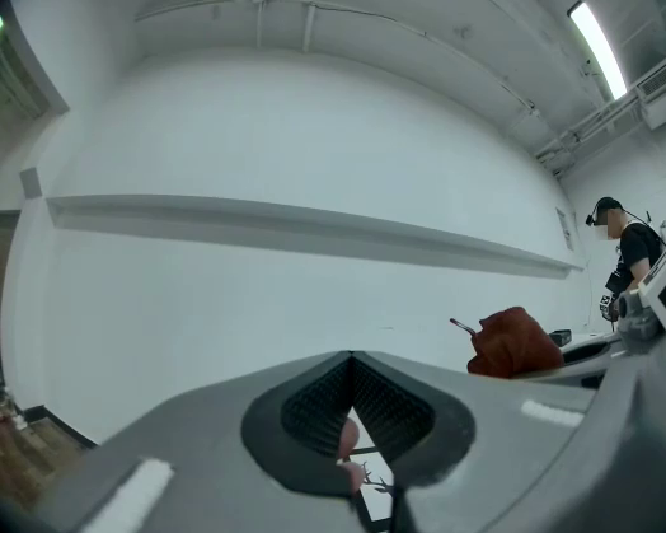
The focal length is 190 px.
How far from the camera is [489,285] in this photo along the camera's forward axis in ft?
3.349

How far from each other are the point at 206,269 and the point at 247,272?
179 millimetres

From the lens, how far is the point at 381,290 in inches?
34.25

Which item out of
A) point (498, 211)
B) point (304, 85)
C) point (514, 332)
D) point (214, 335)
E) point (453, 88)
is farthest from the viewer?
point (453, 88)

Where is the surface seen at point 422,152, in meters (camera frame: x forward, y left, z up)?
(0.944, -0.522, 0.674)

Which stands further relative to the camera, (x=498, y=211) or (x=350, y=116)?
(x=498, y=211)

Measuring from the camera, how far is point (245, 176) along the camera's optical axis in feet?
2.286

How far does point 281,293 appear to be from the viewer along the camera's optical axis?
0.783m

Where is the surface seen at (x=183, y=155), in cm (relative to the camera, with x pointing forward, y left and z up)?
(65.6, 66.9, 47.3)

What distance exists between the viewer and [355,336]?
0.806m

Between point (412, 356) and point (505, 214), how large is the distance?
1163mm

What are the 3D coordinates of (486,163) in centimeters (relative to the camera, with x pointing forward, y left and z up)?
(110.5, -118.6, 79.6)

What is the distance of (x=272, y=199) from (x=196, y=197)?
31.1cm

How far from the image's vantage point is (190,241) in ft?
2.435

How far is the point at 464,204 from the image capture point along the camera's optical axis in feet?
3.035

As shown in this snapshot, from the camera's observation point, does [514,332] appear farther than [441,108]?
No

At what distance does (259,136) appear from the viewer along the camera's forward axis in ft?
2.455

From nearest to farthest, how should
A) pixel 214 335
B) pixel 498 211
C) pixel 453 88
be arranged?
pixel 214 335 → pixel 498 211 → pixel 453 88

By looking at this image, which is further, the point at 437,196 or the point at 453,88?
the point at 453,88

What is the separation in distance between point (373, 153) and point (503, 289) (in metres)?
1.254

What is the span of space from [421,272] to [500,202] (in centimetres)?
87.4

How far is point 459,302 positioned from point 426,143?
38.93 inches

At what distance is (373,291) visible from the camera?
861 millimetres
